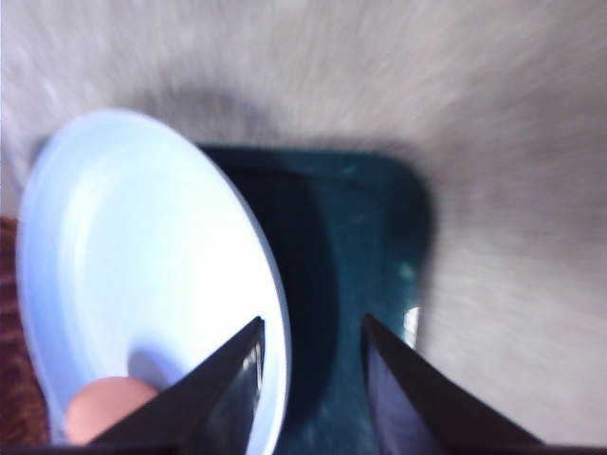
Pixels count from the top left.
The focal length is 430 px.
Where along the depth axis is the spot at (x=66, y=405), counting from the camera (cm)? Roughly 26.4 centimetres.
the camera and the spot at (x=421, y=116) more than 8 centimetres apart? (Y/N) Y.
Of the spot at (x=111, y=129) and the spot at (x=469, y=43), which is a longer way from the camera? The spot at (x=111, y=129).
Find the depth of the spot at (x=331, y=112). Use cm. Roughly 17.4 centimetres.
